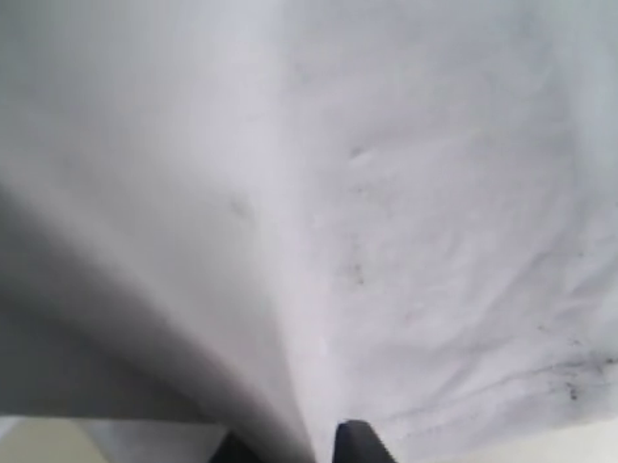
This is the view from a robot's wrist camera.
I'm aiming for the T-shirt near (432, 211): left or right from here?
right
